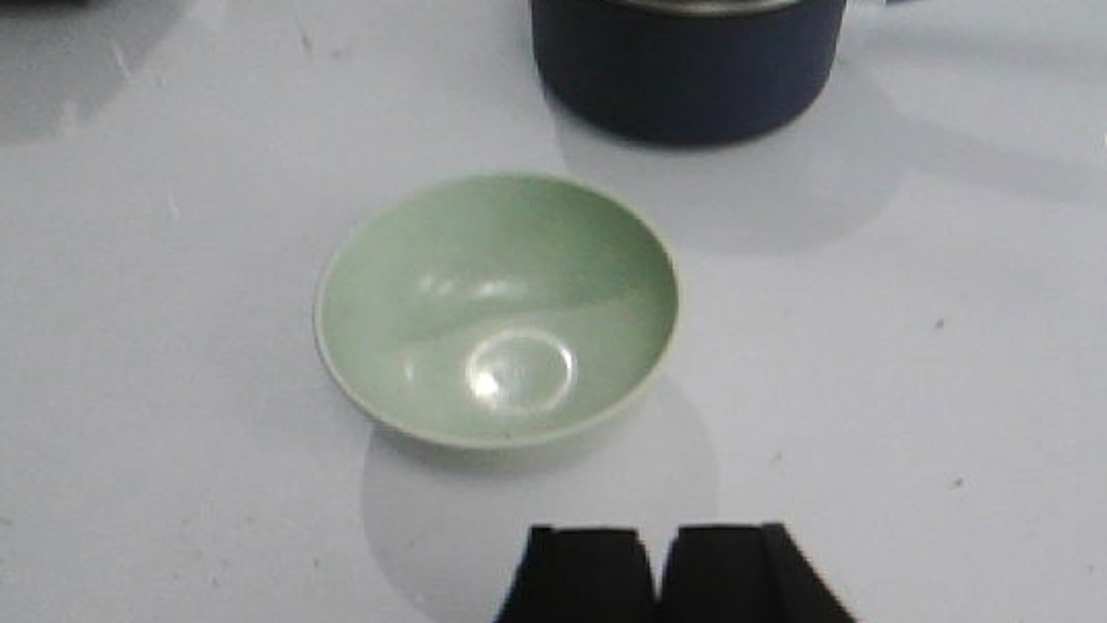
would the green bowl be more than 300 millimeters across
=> No
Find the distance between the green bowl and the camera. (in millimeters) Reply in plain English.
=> Seen from the camera, the green bowl lies at a depth of 448 millimeters.
